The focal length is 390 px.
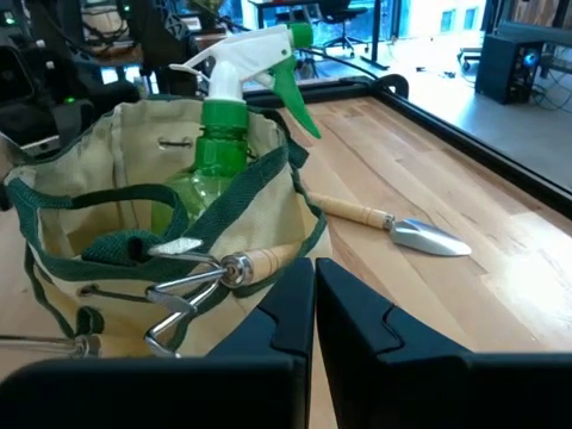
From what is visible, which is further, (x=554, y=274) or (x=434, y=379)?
(x=554, y=274)

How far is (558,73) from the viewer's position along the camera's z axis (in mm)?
3139

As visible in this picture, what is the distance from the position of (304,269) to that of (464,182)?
42.5 centimetres

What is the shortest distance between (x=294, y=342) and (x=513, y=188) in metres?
0.464

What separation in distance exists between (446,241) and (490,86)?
3.452m

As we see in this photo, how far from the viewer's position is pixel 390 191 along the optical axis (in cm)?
45.8

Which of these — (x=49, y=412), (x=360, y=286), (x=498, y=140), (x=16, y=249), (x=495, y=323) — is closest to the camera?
(x=49, y=412)

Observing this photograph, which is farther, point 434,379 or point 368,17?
point 368,17

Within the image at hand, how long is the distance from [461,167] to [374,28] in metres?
4.297

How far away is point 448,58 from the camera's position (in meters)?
3.960

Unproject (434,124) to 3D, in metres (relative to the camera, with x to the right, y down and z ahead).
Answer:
(0.227, -0.138, 0.593)

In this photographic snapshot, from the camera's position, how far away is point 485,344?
272 millimetres

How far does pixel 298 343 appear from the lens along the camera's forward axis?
0.062 metres

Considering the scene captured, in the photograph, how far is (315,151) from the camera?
57.0 cm

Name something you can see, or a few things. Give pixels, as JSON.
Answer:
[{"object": "hand rake", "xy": [190, 280]}, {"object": "green spray bottle", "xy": [225, 131]}]

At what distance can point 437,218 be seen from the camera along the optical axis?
15.93 inches

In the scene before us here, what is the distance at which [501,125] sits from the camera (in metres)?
2.841

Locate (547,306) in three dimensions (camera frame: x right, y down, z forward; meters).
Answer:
(0.202, 0.071, 0.297)
